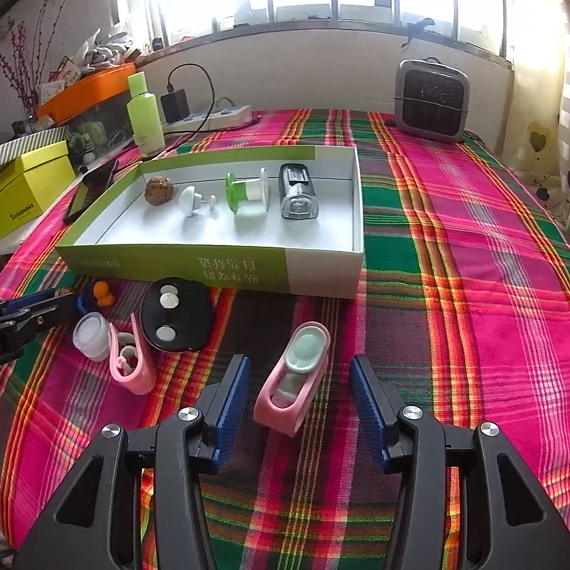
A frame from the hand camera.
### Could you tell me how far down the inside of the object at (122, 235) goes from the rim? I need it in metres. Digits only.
0.036

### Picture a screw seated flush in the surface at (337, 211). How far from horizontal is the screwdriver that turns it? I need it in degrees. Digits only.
89

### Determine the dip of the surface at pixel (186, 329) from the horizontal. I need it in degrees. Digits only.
36

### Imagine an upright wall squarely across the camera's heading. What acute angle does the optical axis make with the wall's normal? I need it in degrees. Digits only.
49

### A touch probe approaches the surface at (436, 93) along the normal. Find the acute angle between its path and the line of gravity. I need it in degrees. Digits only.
85

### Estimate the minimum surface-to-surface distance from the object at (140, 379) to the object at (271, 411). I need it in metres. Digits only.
0.059

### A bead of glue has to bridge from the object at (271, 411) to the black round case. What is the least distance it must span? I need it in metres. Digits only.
0.047

